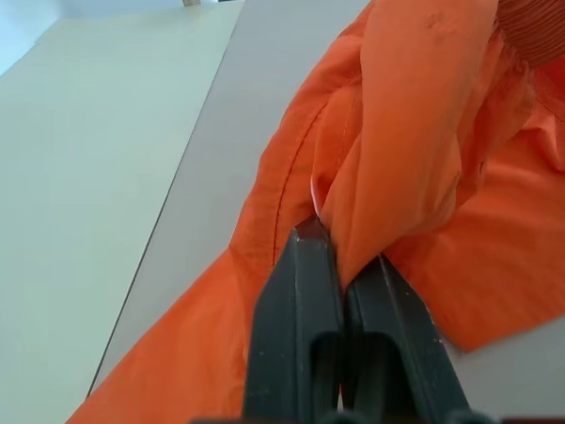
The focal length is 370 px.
the point at [434, 206] further than 20 centimeters from cam
(Y/N) N
the point at [313, 274] further than 4 centimeters from cam
(Y/N) Y
the point at [519, 79] further than 5 centimeters from cam
(Y/N) Y
the point at [436, 18] further than 3.5 centimeters from cam
(Y/N) Y
the point at [290, 149] further than 5 centimeters from cam
(Y/N) Y
